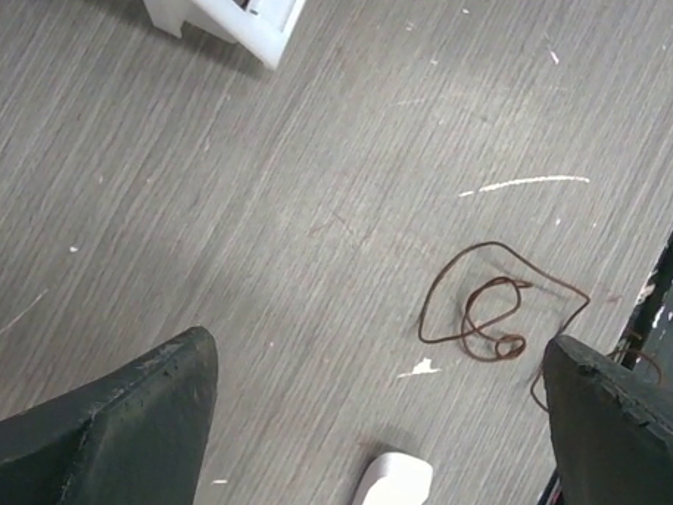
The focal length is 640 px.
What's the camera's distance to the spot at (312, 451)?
Around 33.7 cm.
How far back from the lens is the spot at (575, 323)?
Roughly 35.8 cm.
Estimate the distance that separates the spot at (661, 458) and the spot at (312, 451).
Roughly 27.4 cm in a straight line.
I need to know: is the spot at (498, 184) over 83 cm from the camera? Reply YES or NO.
NO.
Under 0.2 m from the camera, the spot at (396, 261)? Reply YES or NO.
NO.
